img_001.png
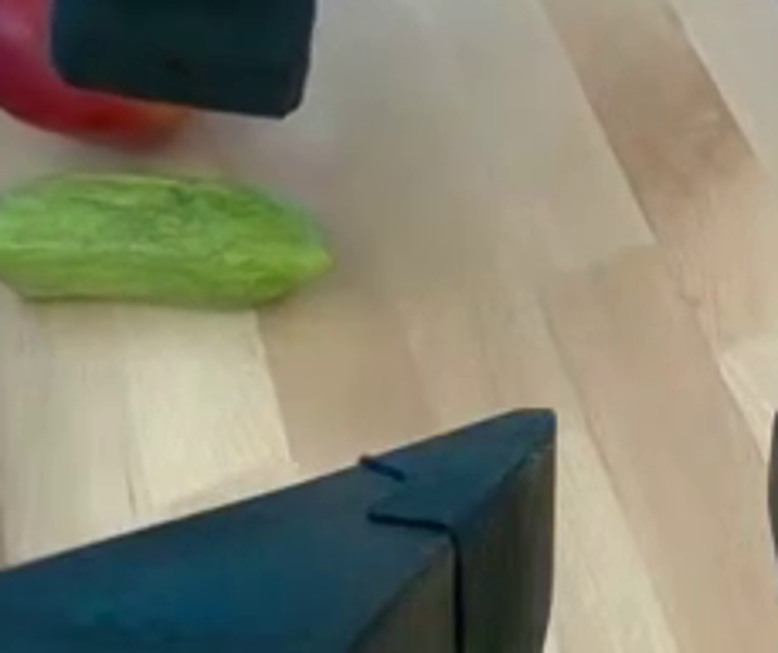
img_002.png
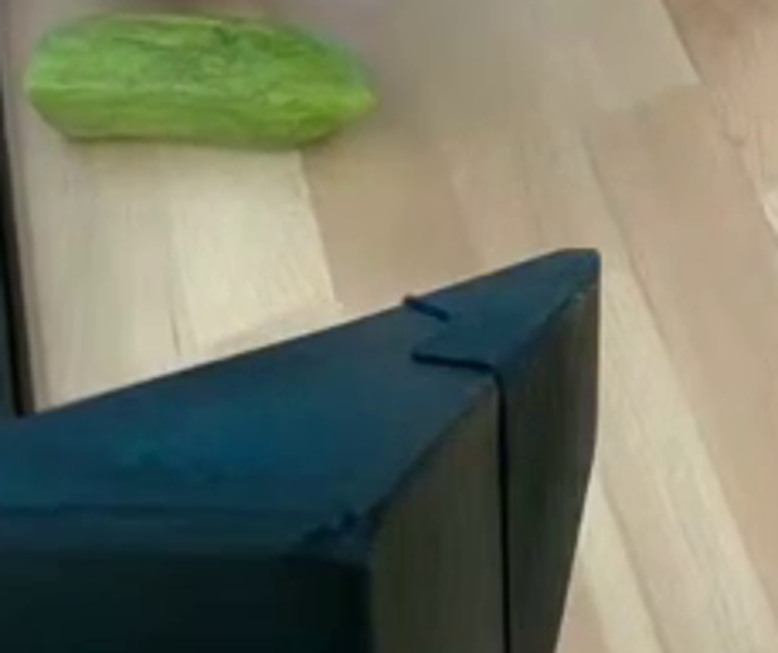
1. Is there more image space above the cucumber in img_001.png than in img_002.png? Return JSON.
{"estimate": "yes"}
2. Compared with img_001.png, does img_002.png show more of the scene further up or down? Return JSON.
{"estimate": "down"}
